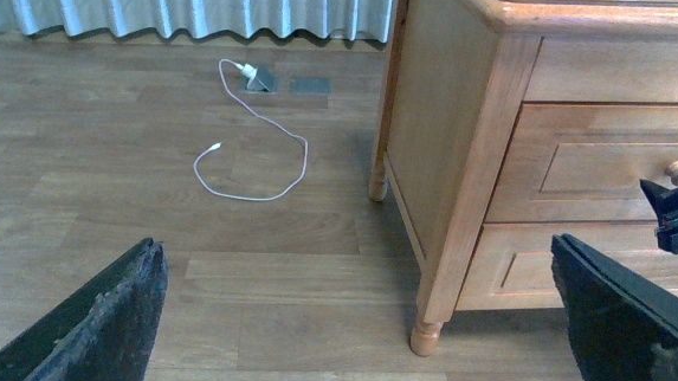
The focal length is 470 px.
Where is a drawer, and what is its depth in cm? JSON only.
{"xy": [575, 162], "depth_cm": 49.1}
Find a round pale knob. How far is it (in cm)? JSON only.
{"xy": [676, 170], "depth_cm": 49.0}
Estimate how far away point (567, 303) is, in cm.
9.3
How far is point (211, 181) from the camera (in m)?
1.064
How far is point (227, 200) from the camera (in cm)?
100.6
